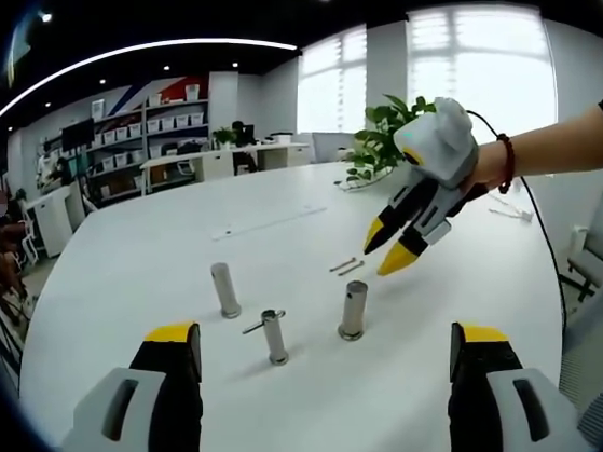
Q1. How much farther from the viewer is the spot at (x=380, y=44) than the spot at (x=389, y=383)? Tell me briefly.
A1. 205.7 centimetres farther.

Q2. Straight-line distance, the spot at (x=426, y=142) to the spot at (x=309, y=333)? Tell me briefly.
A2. Around 22.2 centimetres, point to point.

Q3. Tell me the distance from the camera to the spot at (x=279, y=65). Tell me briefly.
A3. It's about 433.2 centimetres away.

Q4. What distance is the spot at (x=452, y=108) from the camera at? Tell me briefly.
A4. Estimated at 14.5 centimetres.

